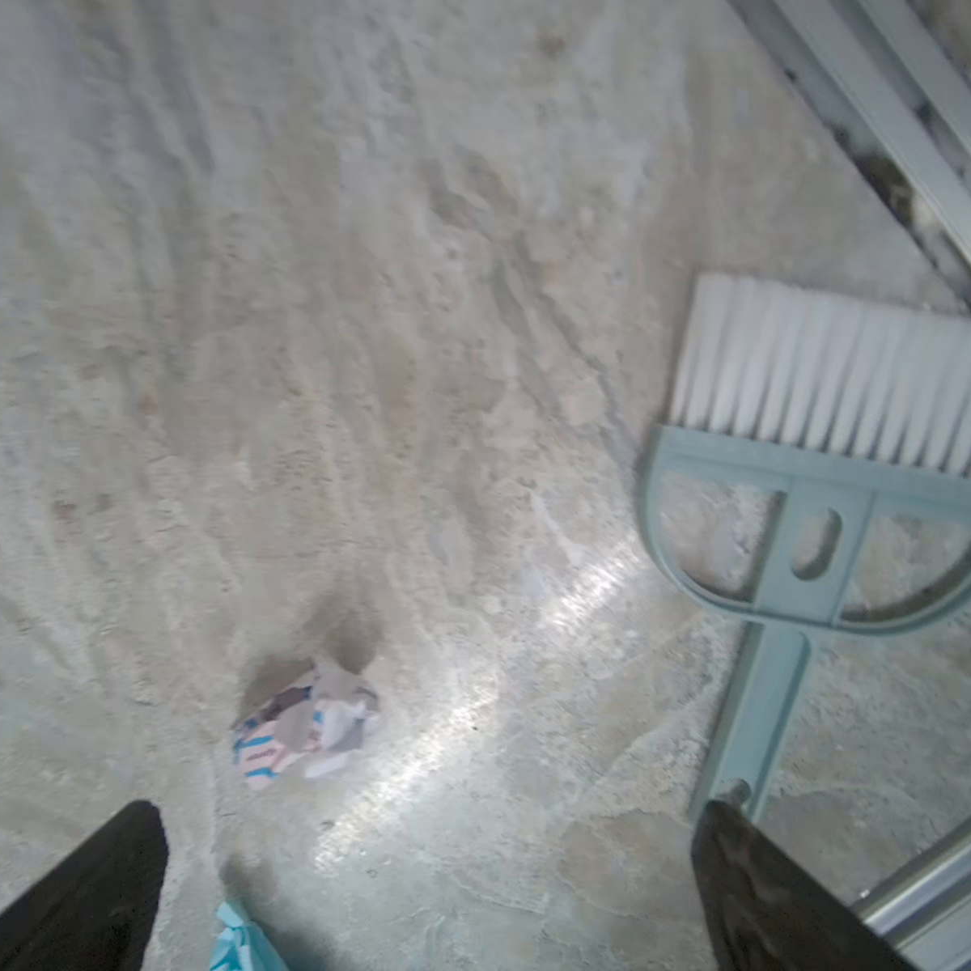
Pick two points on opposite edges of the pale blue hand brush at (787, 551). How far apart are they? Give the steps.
Real size ≈ 10.3 cm
Edges: (639, 509), (966, 603)
Size in the image = √((966 - 639)² + (603 - 509)²) = 340 px
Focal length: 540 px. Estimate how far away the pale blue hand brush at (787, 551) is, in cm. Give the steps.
Distance from the camera = focal length × real size / size in the image = 540 × 10.3 / 340 = 16.4 cm
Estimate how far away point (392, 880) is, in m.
0.199
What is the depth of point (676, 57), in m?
0.139
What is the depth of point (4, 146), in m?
0.149
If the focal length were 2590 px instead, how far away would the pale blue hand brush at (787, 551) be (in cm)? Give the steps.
Distance from the camera = focal length × real size / size in the image = 2590 × 10.3 / 340 = 78.5 cm
